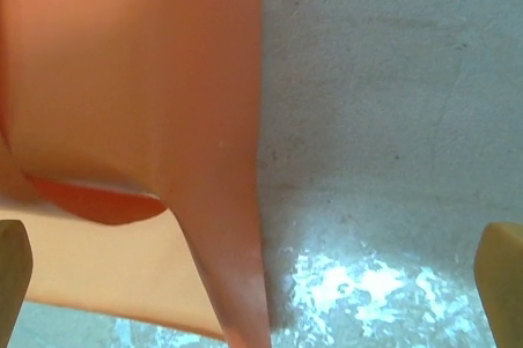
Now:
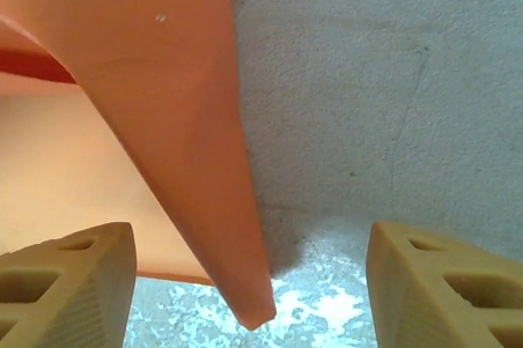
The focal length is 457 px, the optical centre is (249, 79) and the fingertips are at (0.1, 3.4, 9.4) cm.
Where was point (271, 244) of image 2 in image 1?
[319, 223]
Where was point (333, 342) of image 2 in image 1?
[376, 313]
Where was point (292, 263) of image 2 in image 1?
[338, 240]
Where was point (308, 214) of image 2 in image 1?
[355, 195]
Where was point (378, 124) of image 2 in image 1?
[421, 111]
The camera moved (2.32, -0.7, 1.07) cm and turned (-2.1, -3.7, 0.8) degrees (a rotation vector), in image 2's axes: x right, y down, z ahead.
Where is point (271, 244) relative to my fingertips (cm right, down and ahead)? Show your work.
Match in image 1: (319, 223)
Lens distortion: small
Corrected for the turn = (319, 223) rotated by (2.1, 3.7, -0.8) degrees = (351, 205)
Disparity in x = 351 - 271 = 80 px
Pixels from centre = 351 - 249 = 102 px
Depth = (focal length * move right - pixels from centre * move ahead) / disparity = (457 * 2.32 - 102 * 1.07) / 80 = (1060.24 - 109.14) / 80 = 951.1 / 80 = 11.9 cm
Right of the camera = (x - centre x) * depth / focal length = (271 - 249) * 11.9 / 457 = 0.6 cm
Down from the camera = (y - centre y) * depth / focal length = (244 - 79) * 11.9 / 457 = 4.3 cm
From the fingertips = (right, down, depth) - fingertips = (0.6, 4.3, 11.9) - (0.1, 3.4, 9.4) = (0.5, 0.9, 2.5) cm
Would the fingertips close on that exact spot? no
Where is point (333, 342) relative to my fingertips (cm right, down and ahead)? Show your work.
Match in image 1: (376, 313)
Lens distortion: small
Corrected for the turn = (376, 313) rotated by (2.1, 3.7, -0.8) degrees = (409, 295)
Disparity in x = 409 - 333 = 76 px
Pixels from centre = 409 - 249 = 160 px
Depth = (focal length * move right - pixels from centre * move ahead) / disparity = (457 * 2.32 - 160 * 1.07) / 76 = (1060.24 - 171.2) / 76 = 889.04 / 76 = 11.7 cm
Right of the camera = (x - centre x) * depth / focal length = (333 - 249) * 11.7 / 457 = 2.2 cm
Down from the camera = (y - centre y) * depth / focal length = (342 - 79) * 11.7 / 457 = 6.7 cm
From the fingertips = (right, down, depth) - fingertips = (2.2, 6.7, 11.7) - (0.1, 3.4, 9.4) = (2.1, 3.3, 2.3) cm
Would the fingertips close on that exact spot? no
